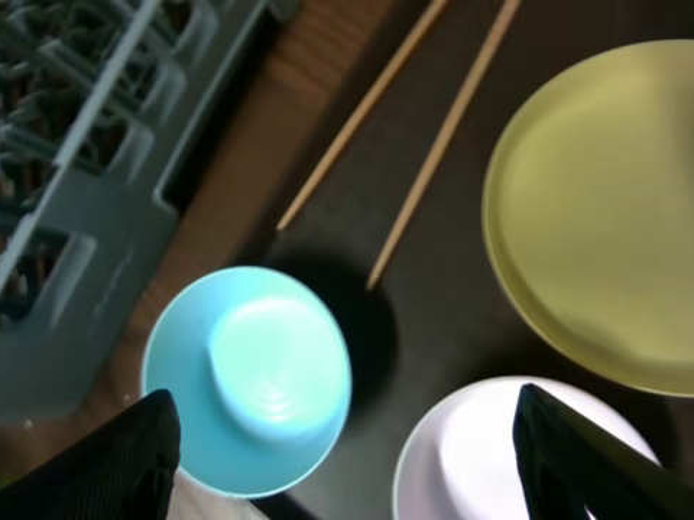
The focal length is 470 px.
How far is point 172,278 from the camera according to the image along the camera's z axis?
31.9 centimetres

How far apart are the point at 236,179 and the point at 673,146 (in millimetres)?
263

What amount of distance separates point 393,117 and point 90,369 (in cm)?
26.1

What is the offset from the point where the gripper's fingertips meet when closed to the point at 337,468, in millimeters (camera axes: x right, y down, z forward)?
(-3, 89, 181)

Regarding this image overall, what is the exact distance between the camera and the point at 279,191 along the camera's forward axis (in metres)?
0.31

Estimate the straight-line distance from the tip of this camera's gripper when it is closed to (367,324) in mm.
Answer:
190

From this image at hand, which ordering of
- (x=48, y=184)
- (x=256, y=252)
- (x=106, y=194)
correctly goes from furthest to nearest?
(x=256, y=252)
(x=106, y=194)
(x=48, y=184)

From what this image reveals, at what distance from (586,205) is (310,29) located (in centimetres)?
21.6

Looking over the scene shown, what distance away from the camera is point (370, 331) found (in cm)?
28.3

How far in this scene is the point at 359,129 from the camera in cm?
30.2

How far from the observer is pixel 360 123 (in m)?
0.30

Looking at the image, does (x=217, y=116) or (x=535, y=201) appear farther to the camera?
(x=217, y=116)

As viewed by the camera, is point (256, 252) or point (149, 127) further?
point (256, 252)

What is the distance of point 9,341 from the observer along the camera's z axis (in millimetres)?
244

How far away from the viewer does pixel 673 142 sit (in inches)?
10.29

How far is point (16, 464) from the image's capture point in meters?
0.32

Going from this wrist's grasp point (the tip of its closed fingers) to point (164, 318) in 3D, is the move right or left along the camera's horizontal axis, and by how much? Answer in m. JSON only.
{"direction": "left", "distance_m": 0.100}

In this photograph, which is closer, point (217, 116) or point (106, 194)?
point (106, 194)

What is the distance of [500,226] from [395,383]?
11.0 centimetres

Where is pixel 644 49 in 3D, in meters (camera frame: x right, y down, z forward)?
(0.160, -0.114, 0.254)

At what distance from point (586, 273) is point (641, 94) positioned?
0.350ft

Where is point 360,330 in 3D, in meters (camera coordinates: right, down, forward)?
(0.008, 0.042, 0.285)

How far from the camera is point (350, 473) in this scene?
0.899ft

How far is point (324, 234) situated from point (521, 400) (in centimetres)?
21.7

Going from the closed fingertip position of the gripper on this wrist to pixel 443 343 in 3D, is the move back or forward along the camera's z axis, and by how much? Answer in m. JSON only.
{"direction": "forward", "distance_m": 0.178}

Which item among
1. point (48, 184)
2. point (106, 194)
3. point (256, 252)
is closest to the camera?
point (48, 184)

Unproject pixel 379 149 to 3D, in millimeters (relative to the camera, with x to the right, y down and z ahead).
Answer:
(20, -70, 298)
